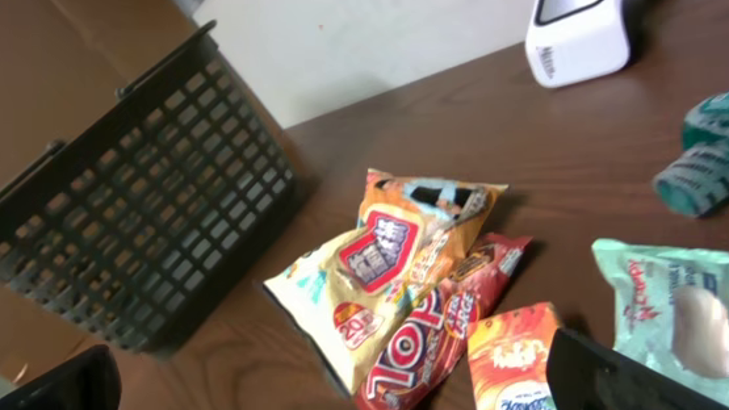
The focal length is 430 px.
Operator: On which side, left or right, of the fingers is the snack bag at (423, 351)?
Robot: right
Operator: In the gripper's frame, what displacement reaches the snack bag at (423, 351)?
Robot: right by 6.8 cm / down by 13.1 cm / forward by 15.3 cm
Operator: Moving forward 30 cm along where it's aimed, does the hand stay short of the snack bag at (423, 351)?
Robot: nope
